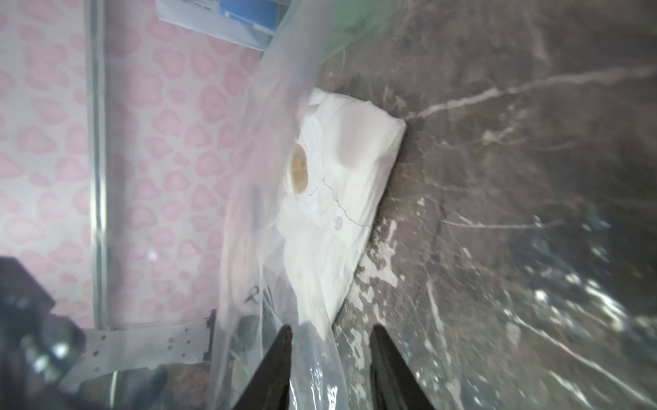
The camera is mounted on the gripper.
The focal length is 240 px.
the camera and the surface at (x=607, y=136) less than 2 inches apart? No.
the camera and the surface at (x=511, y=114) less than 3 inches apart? No.
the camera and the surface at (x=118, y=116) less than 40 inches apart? Yes.
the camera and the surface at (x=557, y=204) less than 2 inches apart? No.
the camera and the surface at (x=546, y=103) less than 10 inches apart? Yes.
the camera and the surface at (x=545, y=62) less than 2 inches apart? No.
